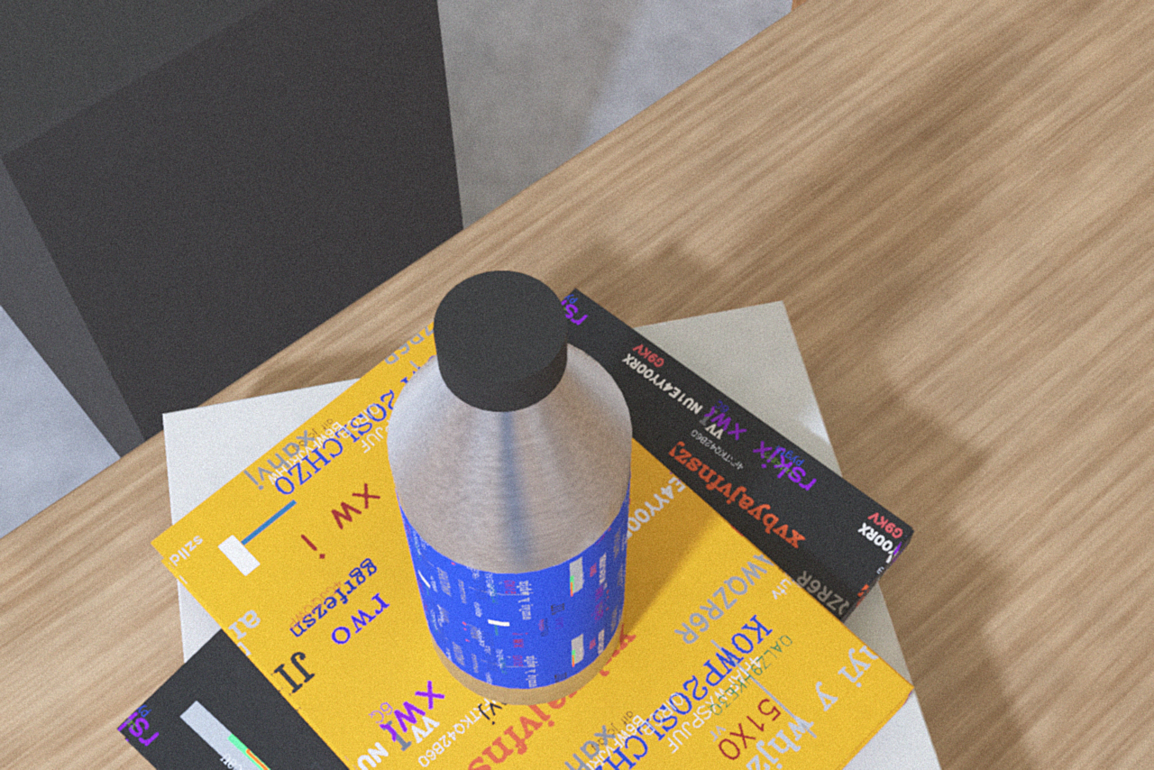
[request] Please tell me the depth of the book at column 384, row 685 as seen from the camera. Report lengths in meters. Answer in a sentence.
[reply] The book at column 384, row 685 lies at roughly 0.475 m from the camera.
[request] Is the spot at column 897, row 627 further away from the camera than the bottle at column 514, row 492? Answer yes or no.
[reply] Yes.
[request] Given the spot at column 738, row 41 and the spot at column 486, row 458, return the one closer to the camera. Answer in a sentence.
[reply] Out of the spot at column 738, row 41 and the spot at column 486, row 458, closest to the camera is the spot at column 486, row 458.
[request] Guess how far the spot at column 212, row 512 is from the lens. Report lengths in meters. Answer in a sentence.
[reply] Relative to the camera, the spot at column 212, row 512 sits at a depth of 0.506 m.
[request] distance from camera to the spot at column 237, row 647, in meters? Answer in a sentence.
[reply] From the lens, the spot at column 237, row 647 is about 0.498 m away.
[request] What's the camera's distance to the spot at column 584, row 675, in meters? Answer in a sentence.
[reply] Looking through the camera, the spot at column 584, row 675 is about 0.468 m away.
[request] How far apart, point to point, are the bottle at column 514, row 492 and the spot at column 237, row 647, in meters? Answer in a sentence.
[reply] The direct distance between the bottle at column 514, row 492 and the spot at column 237, row 647 works out to 0.174 m.
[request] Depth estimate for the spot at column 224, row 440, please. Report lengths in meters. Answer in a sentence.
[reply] The image puts the spot at column 224, row 440 at a depth of 0.550 m.
